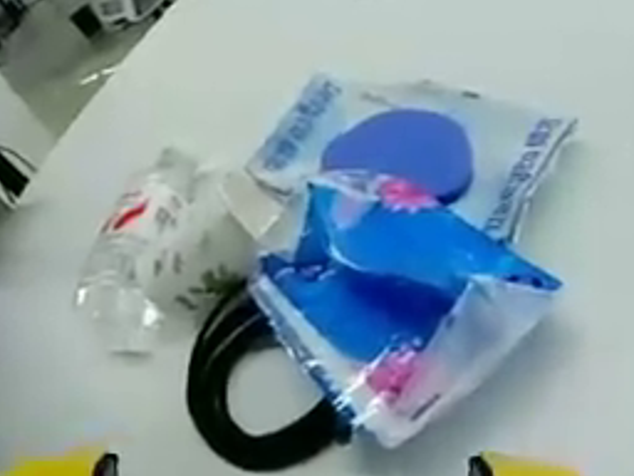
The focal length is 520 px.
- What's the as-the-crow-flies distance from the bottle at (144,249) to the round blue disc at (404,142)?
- About 181 mm
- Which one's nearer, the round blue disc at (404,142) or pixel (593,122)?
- Pixel (593,122)
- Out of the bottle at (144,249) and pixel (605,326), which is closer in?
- Pixel (605,326)
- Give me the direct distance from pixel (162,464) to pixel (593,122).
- About 329 mm
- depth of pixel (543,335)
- About 225 mm
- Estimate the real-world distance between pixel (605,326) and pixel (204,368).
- About 215 mm
